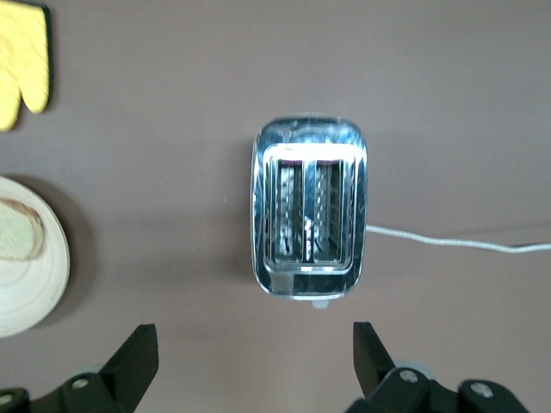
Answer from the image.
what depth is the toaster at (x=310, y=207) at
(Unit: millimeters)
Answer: It's roughly 447 millimeters from the lens.
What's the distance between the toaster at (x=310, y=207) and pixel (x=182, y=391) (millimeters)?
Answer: ~486 millimeters
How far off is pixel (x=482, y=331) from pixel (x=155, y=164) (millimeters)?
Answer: Just about 709 millimeters.
